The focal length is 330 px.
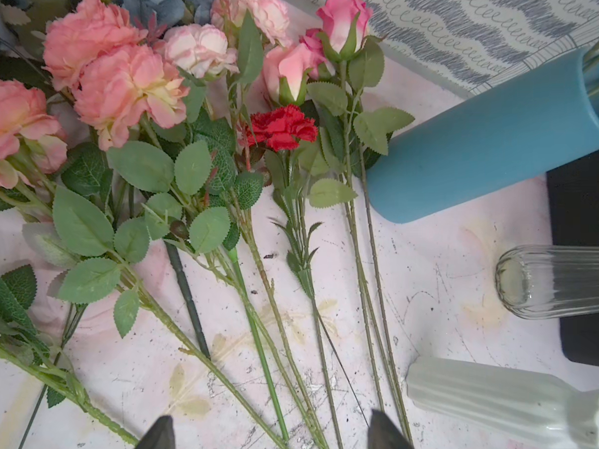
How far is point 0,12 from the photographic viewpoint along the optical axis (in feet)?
0.731

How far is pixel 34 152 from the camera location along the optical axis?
22.6cm

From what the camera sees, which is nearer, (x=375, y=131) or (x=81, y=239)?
(x=81, y=239)

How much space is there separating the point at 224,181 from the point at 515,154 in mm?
248

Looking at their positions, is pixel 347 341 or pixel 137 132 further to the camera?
pixel 347 341

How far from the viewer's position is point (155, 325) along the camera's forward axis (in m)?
0.277

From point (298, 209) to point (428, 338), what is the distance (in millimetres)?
240

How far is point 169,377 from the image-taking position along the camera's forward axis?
0.274 meters

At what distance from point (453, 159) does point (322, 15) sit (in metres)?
0.184

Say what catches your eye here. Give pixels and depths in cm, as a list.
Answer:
- red carnation (282,127): 31.3 cm

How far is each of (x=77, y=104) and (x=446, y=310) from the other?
1.527 feet

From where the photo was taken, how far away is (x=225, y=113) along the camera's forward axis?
0.349 m

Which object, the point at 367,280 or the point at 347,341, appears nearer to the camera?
the point at 347,341

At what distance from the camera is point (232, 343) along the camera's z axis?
1.010 ft

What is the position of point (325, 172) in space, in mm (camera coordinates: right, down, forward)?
(27, -53, 374)

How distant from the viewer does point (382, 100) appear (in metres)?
0.478

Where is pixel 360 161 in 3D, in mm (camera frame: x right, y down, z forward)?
(69, -68, 403)

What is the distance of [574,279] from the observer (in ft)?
1.489
